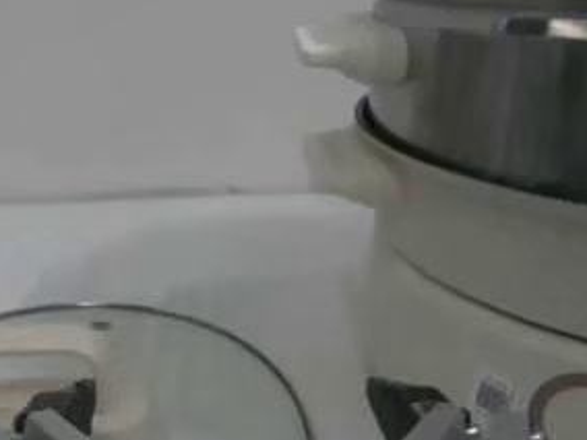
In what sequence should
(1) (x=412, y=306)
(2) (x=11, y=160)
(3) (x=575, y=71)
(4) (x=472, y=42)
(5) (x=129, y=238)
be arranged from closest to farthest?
(3) (x=575, y=71) → (4) (x=472, y=42) → (1) (x=412, y=306) → (5) (x=129, y=238) → (2) (x=11, y=160)

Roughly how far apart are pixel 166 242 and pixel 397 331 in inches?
10.93

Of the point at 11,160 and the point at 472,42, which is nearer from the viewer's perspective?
the point at 472,42

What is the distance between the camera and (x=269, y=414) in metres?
0.37

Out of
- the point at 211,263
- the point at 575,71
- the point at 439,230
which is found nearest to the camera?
the point at 575,71

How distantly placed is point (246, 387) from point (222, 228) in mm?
238

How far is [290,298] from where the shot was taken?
0.49m

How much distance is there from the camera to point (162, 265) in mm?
538

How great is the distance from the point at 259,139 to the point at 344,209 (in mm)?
109

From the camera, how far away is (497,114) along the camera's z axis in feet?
0.88

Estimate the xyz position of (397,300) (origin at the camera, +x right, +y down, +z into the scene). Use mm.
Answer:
(51, 40, 349)

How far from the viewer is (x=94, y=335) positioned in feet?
1.02

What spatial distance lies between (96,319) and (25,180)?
0.27 meters

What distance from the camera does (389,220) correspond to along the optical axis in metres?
0.34

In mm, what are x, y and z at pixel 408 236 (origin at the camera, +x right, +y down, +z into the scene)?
(53, 8, 330)

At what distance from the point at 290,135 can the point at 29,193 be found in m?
0.27

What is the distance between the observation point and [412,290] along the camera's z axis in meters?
0.34

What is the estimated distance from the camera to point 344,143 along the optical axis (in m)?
0.36

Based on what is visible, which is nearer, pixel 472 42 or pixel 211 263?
pixel 472 42

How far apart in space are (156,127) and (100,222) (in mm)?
110

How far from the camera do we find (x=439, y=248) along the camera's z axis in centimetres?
31.2

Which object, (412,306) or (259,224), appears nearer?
(412,306)

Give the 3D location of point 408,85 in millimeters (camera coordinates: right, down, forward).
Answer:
(49, -58, 307)
